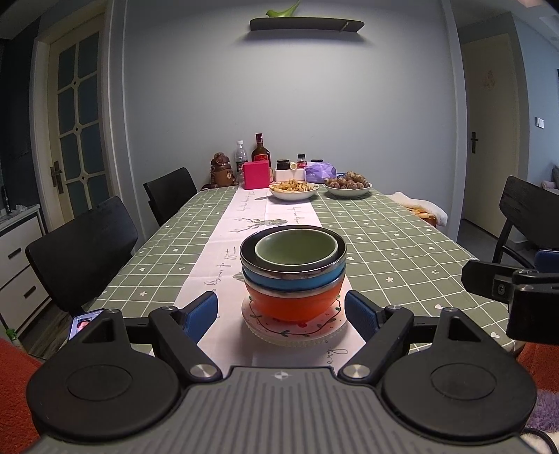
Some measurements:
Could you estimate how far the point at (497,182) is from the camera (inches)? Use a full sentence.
Along the camera's viewing axis, the point at (497,182) is 76.6 in out.
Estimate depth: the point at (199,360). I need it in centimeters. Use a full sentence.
The estimated depth of the point at (199,360) from the camera is 6.5 cm.
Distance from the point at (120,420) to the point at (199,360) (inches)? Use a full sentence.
The vector from the point at (199,360) to the point at (120,420) has a length of 1.2 in.
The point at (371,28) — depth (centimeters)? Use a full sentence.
The point at (371,28) is at a depth of 109.1 cm.
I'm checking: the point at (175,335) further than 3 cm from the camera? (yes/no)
yes
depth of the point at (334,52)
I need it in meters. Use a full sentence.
The estimated depth of the point at (334,52) from the camera is 1.156 m.
